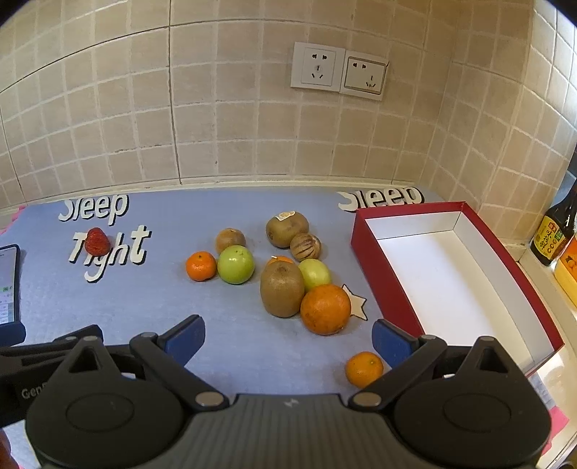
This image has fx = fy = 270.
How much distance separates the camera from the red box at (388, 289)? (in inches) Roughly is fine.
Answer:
roughly 12 in
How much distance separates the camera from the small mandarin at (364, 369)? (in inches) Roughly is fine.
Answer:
roughly 10 in
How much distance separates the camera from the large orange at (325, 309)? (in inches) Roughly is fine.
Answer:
roughly 11 in
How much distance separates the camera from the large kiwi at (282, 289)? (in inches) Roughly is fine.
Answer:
roughly 12 in
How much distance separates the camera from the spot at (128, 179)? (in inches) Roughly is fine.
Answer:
roughly 18 in
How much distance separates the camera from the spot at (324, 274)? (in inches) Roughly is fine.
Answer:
roughly 13 in
